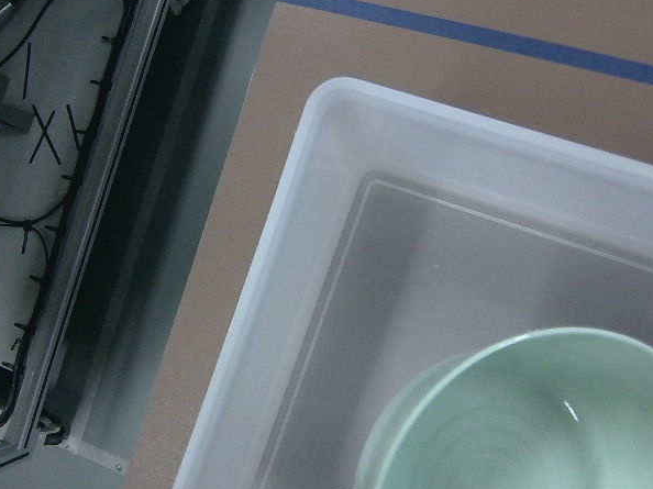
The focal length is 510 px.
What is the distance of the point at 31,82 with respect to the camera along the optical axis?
116.4 centimetres

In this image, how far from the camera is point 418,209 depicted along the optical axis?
0.279 metres

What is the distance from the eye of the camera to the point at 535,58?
0.275m

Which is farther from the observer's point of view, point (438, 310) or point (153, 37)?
point (153, 37)

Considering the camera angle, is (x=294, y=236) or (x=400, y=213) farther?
(x=400, y=213)

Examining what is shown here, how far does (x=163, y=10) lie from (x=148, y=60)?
0.118m

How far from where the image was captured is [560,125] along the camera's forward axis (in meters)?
0.271

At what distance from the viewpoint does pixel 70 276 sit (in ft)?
3.606

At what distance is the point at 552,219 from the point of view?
263 mm

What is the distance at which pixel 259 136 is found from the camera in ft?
0.976

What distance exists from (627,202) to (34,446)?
1300 mm

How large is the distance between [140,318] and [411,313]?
1.045m

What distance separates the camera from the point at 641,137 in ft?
0.862

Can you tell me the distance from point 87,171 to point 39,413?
1.782 ft

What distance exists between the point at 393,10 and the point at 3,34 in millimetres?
1242

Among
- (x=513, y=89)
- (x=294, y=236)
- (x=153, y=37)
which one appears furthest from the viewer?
(x=153, y=37)

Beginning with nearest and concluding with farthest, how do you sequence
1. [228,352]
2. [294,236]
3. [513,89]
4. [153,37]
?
[228,352]
[294,236]
[513,89]
[153,37]

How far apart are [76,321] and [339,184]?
3.745ft

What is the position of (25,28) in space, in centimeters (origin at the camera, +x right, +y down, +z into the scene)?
(-69.4, -50.0, 117.4)

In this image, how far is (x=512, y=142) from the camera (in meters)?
0.180

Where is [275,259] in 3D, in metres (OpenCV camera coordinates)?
(-0.020, 0.006, 0.197)

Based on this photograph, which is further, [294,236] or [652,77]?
[652,77]

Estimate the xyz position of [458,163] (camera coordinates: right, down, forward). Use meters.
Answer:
(0.059, -0.036, 0.228)
